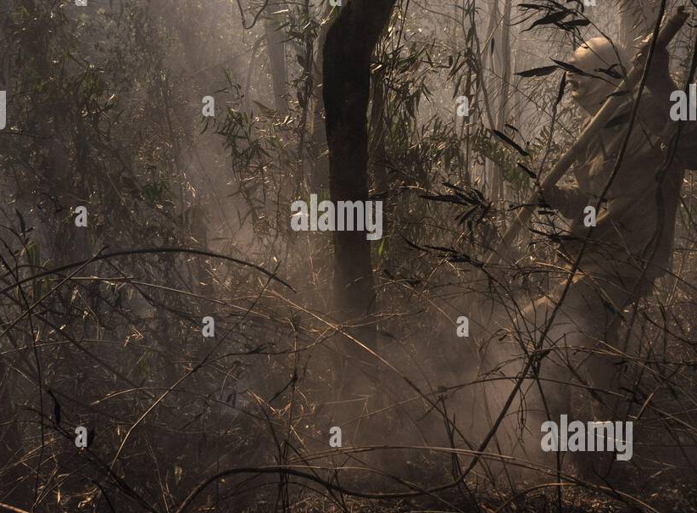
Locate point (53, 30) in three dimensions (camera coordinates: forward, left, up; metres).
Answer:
(4.22, 1.88, 1.43)

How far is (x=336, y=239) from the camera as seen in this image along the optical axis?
103 inches

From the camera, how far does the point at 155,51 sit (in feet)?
19.7

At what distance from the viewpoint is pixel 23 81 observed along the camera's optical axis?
13.4 feet

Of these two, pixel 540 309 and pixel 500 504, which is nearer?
pixel 500 504

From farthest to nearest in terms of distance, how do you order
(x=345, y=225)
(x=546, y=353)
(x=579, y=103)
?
(x=579, y=103) > (x=345, y=225) > (x=546, y=353)

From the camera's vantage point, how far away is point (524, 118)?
1155 centimetres

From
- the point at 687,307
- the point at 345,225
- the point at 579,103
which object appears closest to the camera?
the point at 345,225

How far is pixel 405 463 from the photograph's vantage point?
2670 millimetres

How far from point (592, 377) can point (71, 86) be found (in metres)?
3.39

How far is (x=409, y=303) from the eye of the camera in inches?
126

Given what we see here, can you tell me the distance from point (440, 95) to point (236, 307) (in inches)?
400

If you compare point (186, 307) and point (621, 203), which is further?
point (186, 307)

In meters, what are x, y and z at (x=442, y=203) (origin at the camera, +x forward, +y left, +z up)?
(3.65, -0.51, 0.29)

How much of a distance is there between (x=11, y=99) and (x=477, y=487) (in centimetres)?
374

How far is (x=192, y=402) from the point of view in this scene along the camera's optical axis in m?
3.86

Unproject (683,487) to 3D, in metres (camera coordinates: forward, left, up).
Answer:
(2.51, -1.24, -0.86)

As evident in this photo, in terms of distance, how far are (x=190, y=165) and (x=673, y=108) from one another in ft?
17.9

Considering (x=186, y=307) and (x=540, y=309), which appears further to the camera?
(x=186, y=307)

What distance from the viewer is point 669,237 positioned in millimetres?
2851

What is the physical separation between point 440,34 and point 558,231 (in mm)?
11408

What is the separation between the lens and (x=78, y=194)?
13.7 feet

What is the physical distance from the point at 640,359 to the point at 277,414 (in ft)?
4.49
